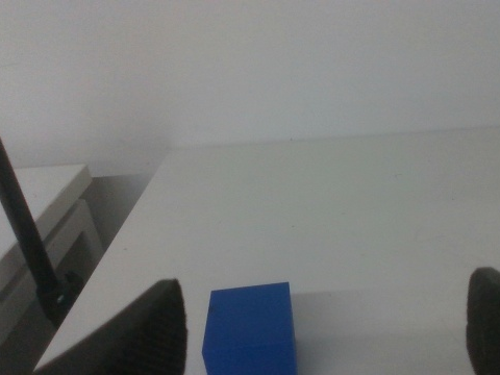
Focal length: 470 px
Looking at the image, is the blue cube situated on the gripper's left or right?
=> Left
How far does the TCP still need to travel forward to reach the level of the blue cube in centimetres?
=> 13.0 cm
what sideways move puts the gripper in line with the thin dark rod in centimetres?
=> Left by 28.8 cm
Quick check: fingertips to the thin dark rod, along the approach axis, how far in centimetres?
=> 32.0 cm
